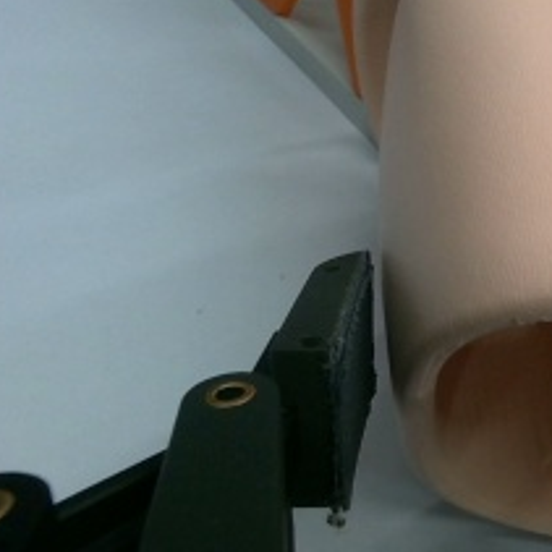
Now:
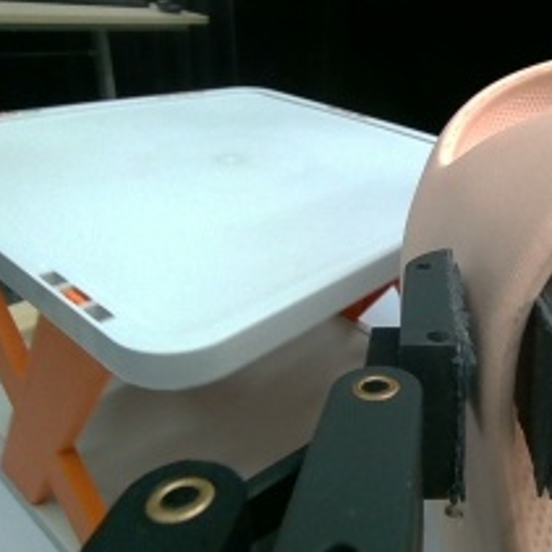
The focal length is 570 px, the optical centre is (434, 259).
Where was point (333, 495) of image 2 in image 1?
on the gripper
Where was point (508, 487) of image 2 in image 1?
moved
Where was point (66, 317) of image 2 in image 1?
out of view
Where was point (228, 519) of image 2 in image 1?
on the gripper
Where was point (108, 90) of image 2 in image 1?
out of view
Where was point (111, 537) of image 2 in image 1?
on the gripper
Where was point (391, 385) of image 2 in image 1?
on the gripper
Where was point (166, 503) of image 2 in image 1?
on the gripper
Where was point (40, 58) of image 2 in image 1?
out of view
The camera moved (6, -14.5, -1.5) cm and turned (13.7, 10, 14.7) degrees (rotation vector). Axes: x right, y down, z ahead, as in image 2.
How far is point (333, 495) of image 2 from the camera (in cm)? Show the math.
Same point in image 1: it moves with the camera, so can't triangulate
Depth by eye ≈ 5.3 cm
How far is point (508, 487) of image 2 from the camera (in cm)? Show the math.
Same point in image 1: it moved, so can't triangulate
Depth by eye ≈ 8.7 cm
